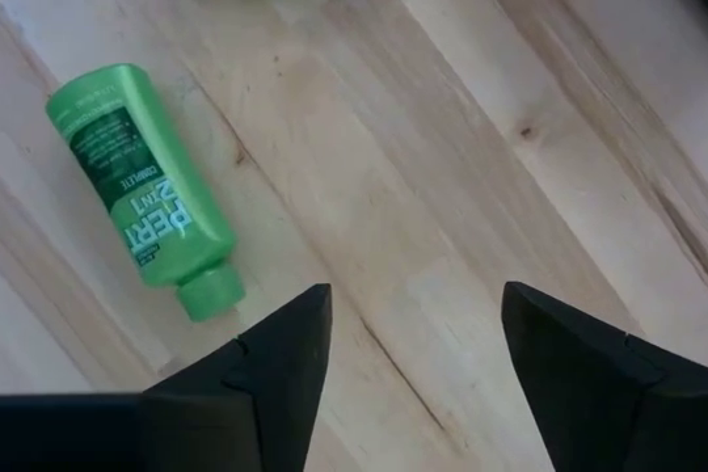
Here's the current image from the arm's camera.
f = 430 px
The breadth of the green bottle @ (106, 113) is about 3.3 centimetres.
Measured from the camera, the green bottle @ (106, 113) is 14.9 centimetres away.
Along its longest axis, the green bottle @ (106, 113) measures 9.6 centimetres.
